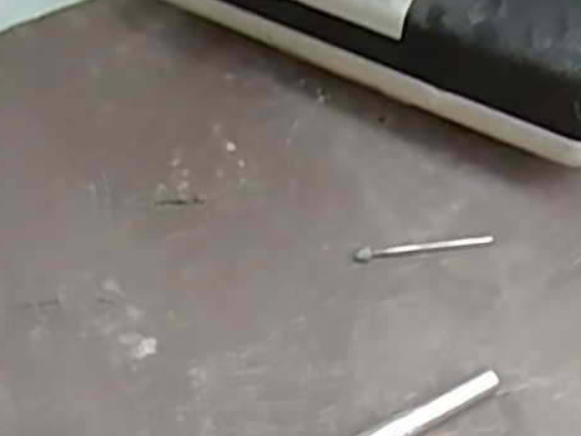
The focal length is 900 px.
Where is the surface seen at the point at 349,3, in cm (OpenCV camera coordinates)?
(2.1, -7.5, 31.8)

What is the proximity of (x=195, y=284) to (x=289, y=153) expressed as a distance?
0.229 feet

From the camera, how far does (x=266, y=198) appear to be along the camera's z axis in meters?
0.322

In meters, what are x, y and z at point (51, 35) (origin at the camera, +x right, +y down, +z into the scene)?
(-0.101, -0.076, 0.382)

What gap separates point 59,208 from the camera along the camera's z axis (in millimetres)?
310

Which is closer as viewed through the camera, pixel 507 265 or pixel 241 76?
pixel 507 265

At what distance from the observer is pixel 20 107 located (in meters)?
0.346

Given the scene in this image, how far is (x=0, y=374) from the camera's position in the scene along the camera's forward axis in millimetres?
267

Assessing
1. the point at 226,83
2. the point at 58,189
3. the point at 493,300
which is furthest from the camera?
the point at 226,83

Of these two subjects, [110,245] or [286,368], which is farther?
[110,245]

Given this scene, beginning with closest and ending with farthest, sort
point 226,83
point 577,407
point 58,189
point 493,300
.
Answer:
point 577,407
point 493,300
point 58,189
point 226,83

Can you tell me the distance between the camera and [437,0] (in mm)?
302

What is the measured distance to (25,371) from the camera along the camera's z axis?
269 millimetres

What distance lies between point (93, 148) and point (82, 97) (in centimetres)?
2.7

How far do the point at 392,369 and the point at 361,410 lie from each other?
17 mm

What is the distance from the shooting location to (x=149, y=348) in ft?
0.897

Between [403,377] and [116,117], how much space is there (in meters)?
0.155

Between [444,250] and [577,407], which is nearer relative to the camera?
[577,407]

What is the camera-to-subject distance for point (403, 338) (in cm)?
27.6

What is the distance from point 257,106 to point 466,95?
0.085m

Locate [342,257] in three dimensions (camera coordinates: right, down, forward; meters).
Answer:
(0.017, 0.013, 0.298)

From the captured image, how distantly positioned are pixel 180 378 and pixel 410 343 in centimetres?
7.0

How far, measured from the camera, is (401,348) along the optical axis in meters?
0.273
